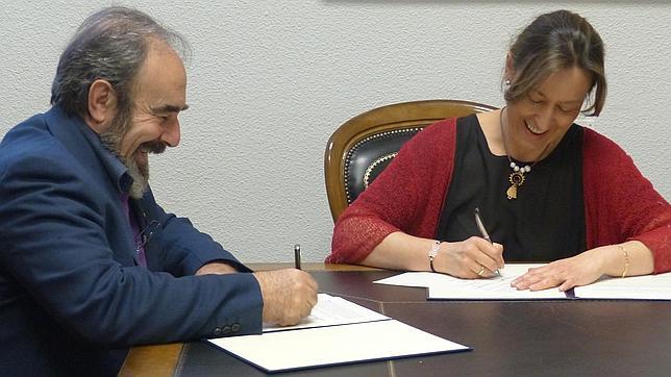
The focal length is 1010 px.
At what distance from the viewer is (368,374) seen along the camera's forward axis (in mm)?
1331

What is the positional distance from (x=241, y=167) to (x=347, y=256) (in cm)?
83

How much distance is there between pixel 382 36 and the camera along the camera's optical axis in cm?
299

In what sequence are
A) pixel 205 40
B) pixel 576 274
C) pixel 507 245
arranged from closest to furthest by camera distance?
pixel 576 274
pixel 507 245
pixel 205 40

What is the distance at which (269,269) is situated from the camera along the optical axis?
7.18ft

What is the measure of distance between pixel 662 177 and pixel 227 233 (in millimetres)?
1330

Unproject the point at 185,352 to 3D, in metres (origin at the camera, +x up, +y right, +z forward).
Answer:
(-0.24, -0.22, 1.48)

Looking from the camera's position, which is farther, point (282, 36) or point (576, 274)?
point (282, 36)

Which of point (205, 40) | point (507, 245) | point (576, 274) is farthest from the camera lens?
point (205, 40)

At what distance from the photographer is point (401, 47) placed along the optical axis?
299cm

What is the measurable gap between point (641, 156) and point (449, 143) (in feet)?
2.83

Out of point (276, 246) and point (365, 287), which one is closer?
point (365, 287)

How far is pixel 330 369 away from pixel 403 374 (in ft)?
0.32

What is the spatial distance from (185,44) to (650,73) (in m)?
1.68

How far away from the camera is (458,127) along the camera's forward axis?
8.28 feet

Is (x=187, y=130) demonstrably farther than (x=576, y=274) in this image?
Yes

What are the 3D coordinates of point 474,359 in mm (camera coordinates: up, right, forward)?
(-237, 192, 1399)

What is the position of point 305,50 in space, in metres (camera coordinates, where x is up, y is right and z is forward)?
(0.41, -0.09, 2.98)

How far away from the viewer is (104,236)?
62.9 inches

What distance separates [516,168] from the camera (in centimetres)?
247

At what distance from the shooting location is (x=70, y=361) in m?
1.66

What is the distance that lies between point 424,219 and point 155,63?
0.93 m

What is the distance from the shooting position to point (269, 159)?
3.01 m
